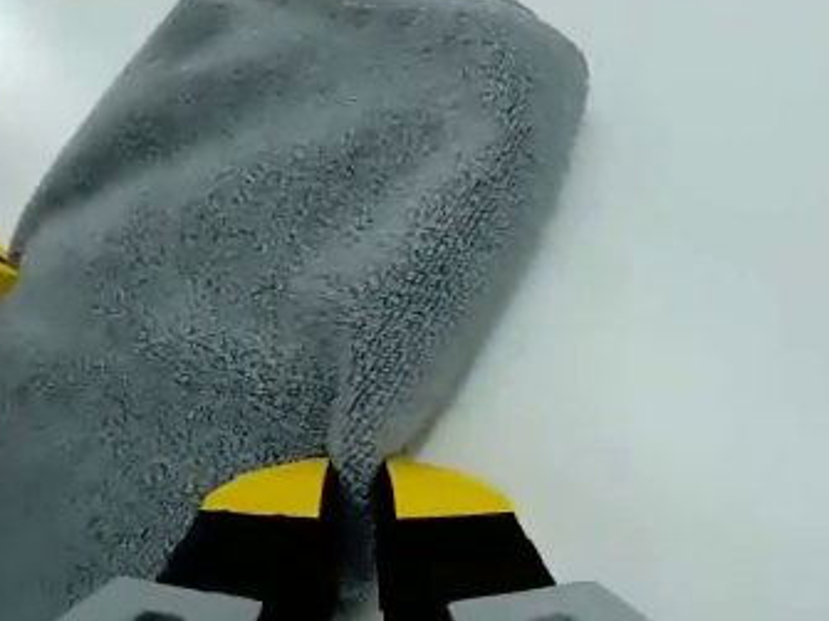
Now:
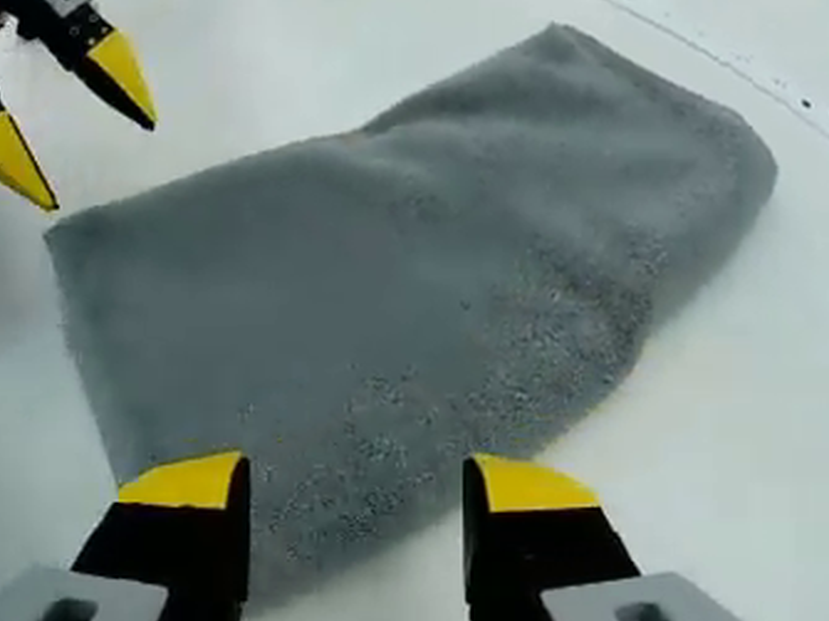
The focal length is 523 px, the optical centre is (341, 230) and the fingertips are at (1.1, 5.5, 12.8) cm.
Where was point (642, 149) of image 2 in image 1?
[367, 110]
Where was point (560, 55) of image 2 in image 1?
[207, 30]
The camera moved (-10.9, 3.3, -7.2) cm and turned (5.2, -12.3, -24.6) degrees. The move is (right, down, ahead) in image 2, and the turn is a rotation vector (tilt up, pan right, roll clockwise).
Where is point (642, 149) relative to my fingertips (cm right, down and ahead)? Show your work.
In image 1: (367, 110)
Lens distortion: too large to triangulate
Estimated depth ≈ 24.3 cm
Right of the camera ≈ 16.0 cm
Down from the camera ≈ -4.3 cm
From the fingertips = (right, down, depth) - fingertips = (16.0, -4.3, 24.3) - (1.1, 5.5, 12.8) = (14.9, -9.8, 11.5) cm
Would the fingertips close on that exact spot? no
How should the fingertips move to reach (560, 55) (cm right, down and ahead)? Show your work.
In image 1: (207, 30)
Lens distortion: too large to triangulate
Estimated depth ≈ 29.7 cm
Right of the camera ≈ 13.8 cm
Down from the camera ≈ -11.0 cm
From the fingertips = (right, down, depth) - fingertips = (13.8, -11.0, 29.7) - (1.1, 5.5, 12.8) = (12.7, -16.5, 16.9) cm
Would the fingertips close on that exact spot? no
